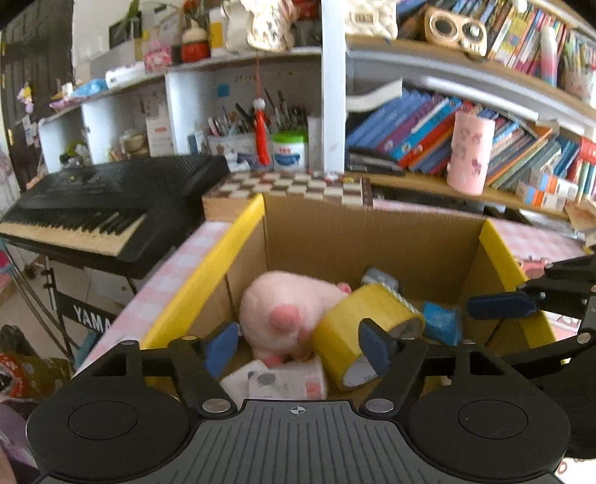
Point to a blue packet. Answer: (x=440, y=324)
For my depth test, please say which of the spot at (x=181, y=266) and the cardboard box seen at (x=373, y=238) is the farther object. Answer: the spot at (x=181, y=266)
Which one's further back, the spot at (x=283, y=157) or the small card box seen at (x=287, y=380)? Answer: the spot at (x=283, y=157)
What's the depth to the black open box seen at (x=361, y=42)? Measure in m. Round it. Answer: not in frame
